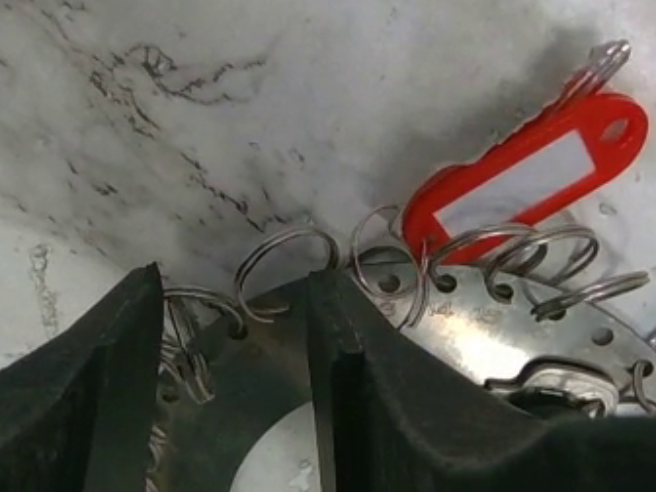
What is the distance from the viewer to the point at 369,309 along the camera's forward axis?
120mm

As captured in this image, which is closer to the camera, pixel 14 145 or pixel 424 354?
pixel 424 354

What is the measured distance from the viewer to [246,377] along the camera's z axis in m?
0.171

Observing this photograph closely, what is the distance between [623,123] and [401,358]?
0.076m

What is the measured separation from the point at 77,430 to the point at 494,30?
0.340 ft

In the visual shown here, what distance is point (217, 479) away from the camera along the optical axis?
7.15 inches

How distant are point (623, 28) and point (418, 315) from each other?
6.8 cm

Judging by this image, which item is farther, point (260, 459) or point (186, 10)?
point (260, 459)

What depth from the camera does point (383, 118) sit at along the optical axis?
0.492 ft

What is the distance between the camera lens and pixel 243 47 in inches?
5.74

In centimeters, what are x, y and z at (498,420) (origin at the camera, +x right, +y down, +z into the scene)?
(1.6, 1.7, 7.8)

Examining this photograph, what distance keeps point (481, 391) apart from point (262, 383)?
0.291 ft

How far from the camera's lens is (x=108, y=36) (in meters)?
0.146

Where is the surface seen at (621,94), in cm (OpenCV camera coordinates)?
(5.5, -2.8, 14.6)

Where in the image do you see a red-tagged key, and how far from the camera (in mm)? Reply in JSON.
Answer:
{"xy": [528, 174], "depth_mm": 152}

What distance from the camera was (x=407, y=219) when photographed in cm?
15.6

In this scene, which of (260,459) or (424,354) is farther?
(260,459)

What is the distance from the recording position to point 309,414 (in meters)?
0.176
